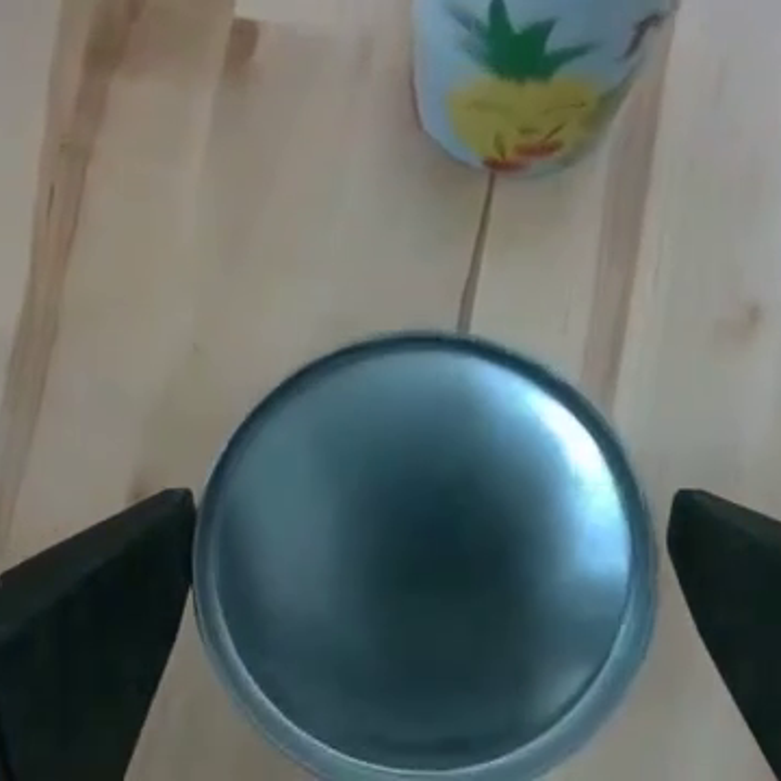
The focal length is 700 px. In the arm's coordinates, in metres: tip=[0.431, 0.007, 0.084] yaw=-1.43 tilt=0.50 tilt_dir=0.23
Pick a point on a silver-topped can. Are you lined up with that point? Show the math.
Silver-topped can: at (421, 586)
Where the gripper would land: (437, 519)
Offset right in the image ≈ -0.002 m
Offset up in the image ≈ -0.010 m
Image right, in the arm's axes = (cos(yaw), sin(yaw)) = (cos(-1.43), sin(-1.43)) = (0.140, -0.990)
Image up, in the arm's axes = (-sin(yaw), cos(yaw)) = (0.990, 0.140)
Move = offset right · image right + offset up · image up = -0.002 · (0.140, -0.990) + (-0.010) · (0.990, 0.140) = (-0.010, 0.001) m
Goal = tip + move = (0.431, 0.007) + (-0.010, 0.001) = (0.421, 0.008) m
Distance to move = √((-0.010)² + 0.001²) = 0.010 m
Lined up (within 0.02 m)? 0.010 < 0.02, so yes
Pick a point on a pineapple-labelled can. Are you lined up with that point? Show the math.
Pineapple-labelled can: at (523, 77)
Where the gripper would land: (437, 519)
Offset right in the image ≈ 0.021 m
Offset up in the image ≈ 0.092 m
Image right, in the arm's axes = (cos(yaw), sin(yaw)) = (cos(-1.43), sin(-1.43)) = (0.140, -0.990)
Image up, in the arm's axes = (-sin(yaw), cos(yaw)) = (0.990, 0.140)
Move = offset right · image right + offset up · image up = 0.021 · (0.140, -0.990) + 0.092 · (0.990, 0.140) = (0.094, -0.008) m
Goal = tip + move = (0.431, 0.007) + (0.094, -0.008) = (0.525, -0.001) m
Distance to move = √(0.094² + (-0.008)²) = 0.094 m
Lined up (within 0.02 m)? 0.094 ≥ 0.02, so no
